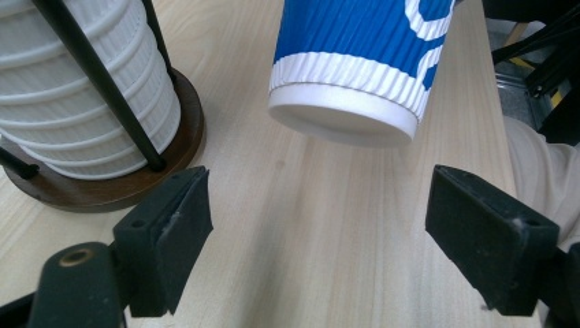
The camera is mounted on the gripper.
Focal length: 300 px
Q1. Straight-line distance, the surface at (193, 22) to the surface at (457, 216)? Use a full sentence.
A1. The Euclidean distance from the surface at (193, 22) to the surface at (457, 216) measures 245 mm.

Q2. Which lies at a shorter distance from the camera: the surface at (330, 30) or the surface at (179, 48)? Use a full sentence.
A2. In this photo, of the surface at (330, 30) and the surface at (179, 48), the one closer to the camera is the surface at (330, 30).

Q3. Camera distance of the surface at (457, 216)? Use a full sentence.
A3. Relative to the camera, the surface at (457, 216) sits at a depth of 74 mm.

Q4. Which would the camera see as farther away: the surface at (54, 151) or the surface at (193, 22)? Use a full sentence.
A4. As for the surface at (54, 151) and the surface at (193, 22), the farther away is the surface at (193, 22).

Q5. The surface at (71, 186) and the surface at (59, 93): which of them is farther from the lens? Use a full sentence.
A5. Comparing the surface at (59, 93) and the surface at (71, 186), the more distant object is the surface at (71, 186).

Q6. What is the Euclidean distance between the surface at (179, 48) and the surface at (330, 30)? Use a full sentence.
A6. distance from the surface at (179, 48) to the surface at (330, 30) is roughly 172 mm

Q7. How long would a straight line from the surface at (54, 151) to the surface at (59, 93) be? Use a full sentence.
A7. The 3D distance between the surface at (54, 151) and the surface at (59, 93) comes to 40 mm.

